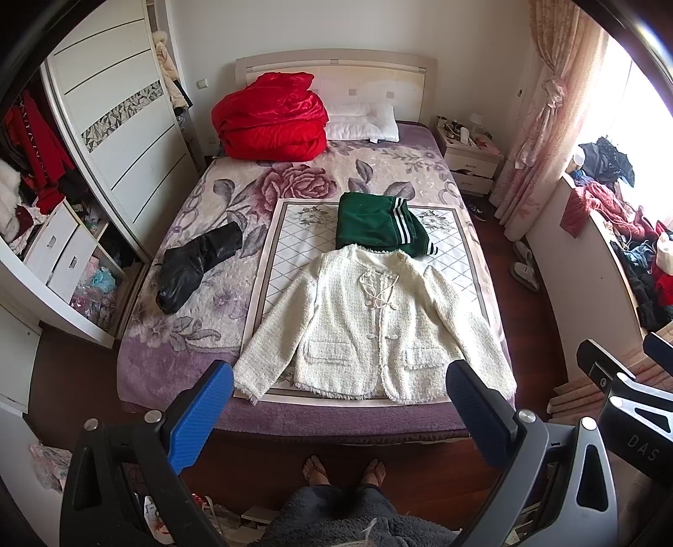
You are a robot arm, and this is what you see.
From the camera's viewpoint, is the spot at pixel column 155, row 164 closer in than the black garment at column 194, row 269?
No
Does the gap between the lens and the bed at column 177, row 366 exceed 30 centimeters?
Yes
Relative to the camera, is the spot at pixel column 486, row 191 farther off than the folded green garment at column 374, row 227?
Yes
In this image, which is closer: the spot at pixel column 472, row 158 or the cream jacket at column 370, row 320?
cream jacket at column 370, row 320
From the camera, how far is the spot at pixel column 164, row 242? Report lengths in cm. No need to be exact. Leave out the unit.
101
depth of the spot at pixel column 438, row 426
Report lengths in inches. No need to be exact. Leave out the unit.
25
